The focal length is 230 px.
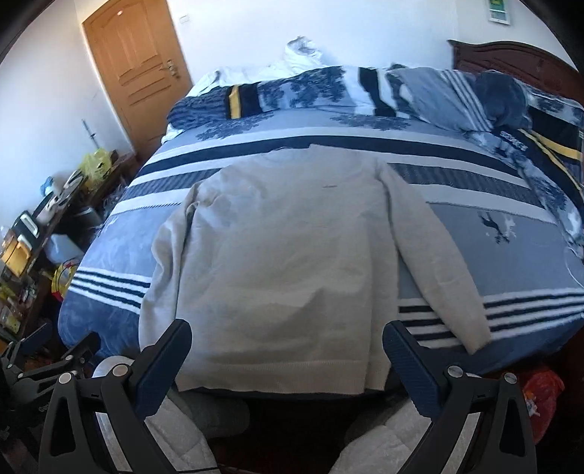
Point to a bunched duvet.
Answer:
[367, 90]

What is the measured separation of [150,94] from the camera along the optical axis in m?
1.619

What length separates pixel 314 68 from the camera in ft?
3.097

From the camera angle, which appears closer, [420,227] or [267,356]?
[267,356]

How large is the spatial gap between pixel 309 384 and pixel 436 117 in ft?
3.167

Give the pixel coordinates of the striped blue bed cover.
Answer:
[498,251]

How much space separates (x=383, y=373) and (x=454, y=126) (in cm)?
92.3

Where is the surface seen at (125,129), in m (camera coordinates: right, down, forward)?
(-1.845, -1.249, 1.873)

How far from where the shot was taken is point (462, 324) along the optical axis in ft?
0.898

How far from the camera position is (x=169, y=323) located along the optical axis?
334 mm

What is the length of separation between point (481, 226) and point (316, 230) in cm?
39.4

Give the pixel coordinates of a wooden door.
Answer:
(138,67)

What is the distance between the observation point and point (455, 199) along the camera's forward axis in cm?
46.1

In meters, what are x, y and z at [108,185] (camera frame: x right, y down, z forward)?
(-1.350, -0.418, 1.279)

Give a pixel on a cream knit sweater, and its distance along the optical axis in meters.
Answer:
(288, 255), 0.400 meters

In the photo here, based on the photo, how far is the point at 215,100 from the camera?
92.7 cm

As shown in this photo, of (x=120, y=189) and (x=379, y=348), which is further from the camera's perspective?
(x=120, y=189)

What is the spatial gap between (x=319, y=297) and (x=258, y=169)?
1.325ft

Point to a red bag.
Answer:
(543, 393)

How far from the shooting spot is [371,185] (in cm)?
46.0

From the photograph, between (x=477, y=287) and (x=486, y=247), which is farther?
(x=486, y=247)

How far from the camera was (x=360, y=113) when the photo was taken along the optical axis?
0.840m
